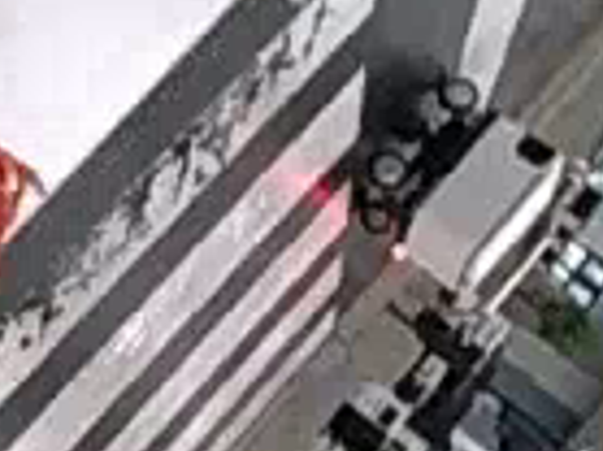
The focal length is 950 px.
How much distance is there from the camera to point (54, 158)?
57.5cm

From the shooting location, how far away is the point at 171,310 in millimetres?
3422

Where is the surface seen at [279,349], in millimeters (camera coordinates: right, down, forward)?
(-144, 729, 5540)

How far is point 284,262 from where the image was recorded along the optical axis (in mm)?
4338

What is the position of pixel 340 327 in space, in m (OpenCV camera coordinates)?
(0.249, 0.717, 6.639)

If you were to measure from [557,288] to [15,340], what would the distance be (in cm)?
1338.2

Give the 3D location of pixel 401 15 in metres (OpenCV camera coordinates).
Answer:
(0.342, -0.752, 3.490)

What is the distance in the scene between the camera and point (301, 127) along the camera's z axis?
11.039ft

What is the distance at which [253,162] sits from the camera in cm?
318.2

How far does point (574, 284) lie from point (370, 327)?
355.45 inches

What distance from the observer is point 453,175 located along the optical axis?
4422 millimetres

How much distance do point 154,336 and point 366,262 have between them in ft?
9.03

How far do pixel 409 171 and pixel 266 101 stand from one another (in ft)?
5.56

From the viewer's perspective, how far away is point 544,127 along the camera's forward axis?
7814 mm

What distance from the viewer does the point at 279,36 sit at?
2.73 metres

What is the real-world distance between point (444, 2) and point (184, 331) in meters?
1.65

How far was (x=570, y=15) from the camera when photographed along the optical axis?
6.31m

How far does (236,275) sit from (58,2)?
11.122 ft
